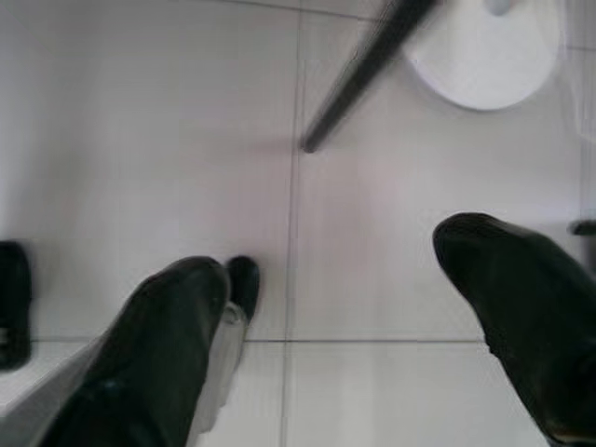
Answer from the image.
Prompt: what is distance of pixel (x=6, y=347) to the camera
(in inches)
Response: 21.0

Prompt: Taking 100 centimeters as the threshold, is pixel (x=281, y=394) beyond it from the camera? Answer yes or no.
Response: No

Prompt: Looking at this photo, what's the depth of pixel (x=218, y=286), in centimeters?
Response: 9.7

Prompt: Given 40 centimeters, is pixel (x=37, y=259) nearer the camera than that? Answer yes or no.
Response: No

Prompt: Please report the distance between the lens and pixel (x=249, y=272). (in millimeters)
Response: 586

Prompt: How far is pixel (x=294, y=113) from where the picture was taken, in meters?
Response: 0.657

